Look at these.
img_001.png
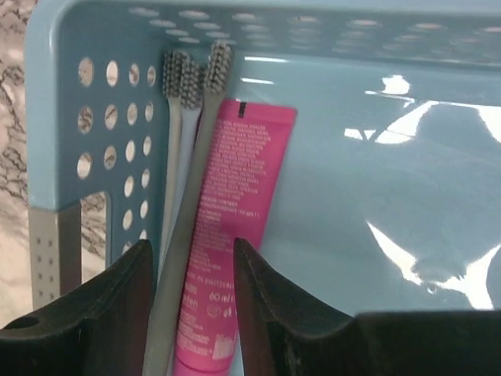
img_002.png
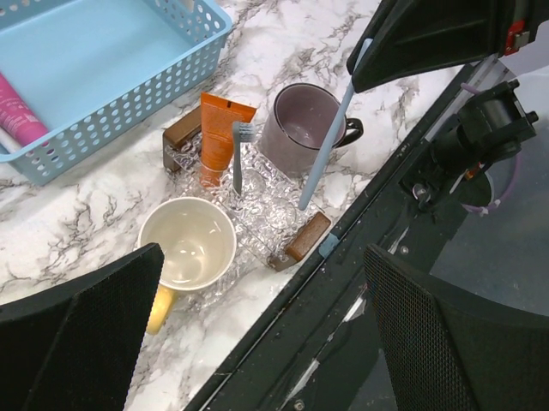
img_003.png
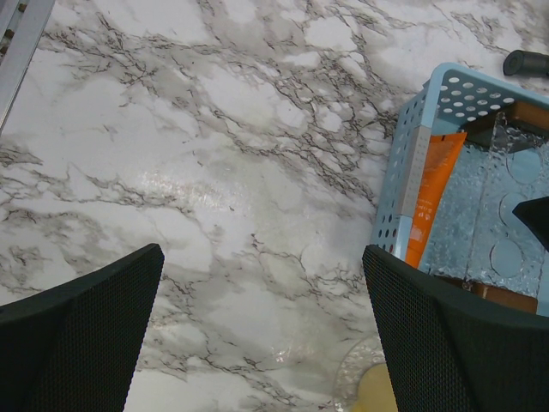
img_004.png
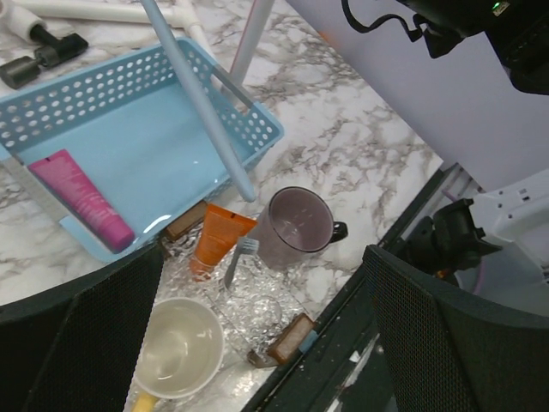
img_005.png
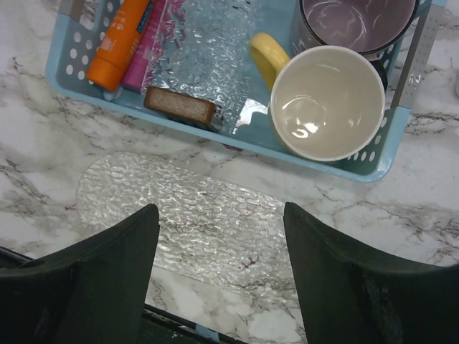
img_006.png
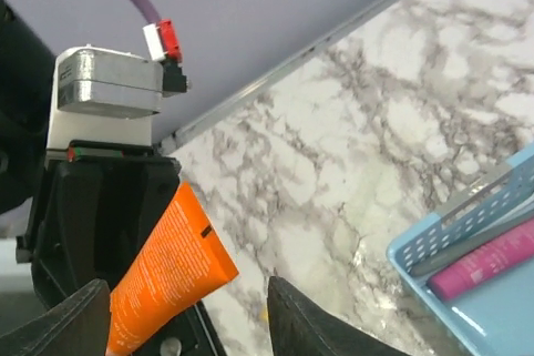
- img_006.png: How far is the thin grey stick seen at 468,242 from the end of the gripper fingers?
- 40 centimetres
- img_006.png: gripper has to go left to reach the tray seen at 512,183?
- no
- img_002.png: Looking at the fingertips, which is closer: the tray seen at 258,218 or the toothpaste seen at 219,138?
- the toothpaste
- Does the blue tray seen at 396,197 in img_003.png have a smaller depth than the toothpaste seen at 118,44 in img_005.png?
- no
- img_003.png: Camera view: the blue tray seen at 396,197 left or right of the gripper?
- right
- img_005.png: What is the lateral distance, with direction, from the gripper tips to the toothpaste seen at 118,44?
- left 10 centimetres
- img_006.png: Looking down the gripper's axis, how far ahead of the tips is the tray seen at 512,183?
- 23 centimetres
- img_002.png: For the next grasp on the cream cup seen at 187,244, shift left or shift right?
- left
